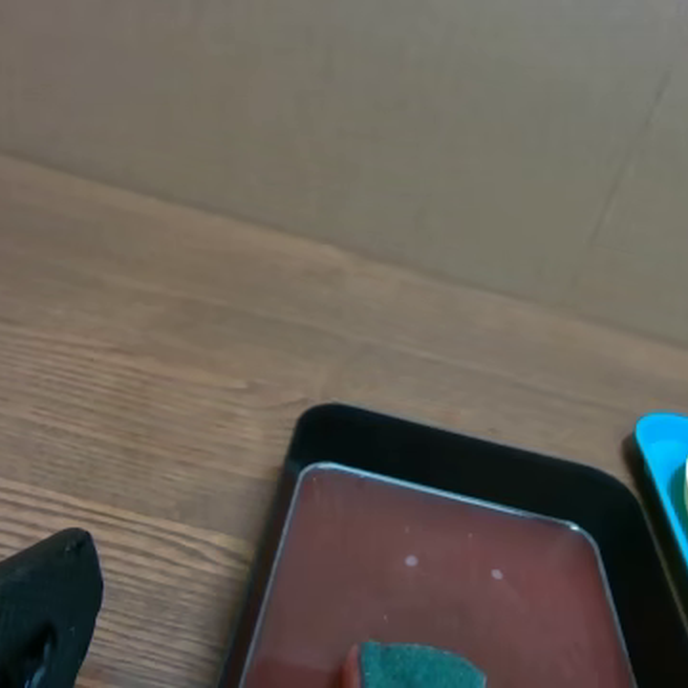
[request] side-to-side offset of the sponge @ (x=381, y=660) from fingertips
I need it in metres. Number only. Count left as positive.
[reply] +0.007
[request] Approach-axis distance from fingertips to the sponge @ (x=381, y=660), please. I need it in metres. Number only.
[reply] 0.084
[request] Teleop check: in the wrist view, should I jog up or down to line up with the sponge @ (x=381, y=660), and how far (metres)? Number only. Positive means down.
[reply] +0.135
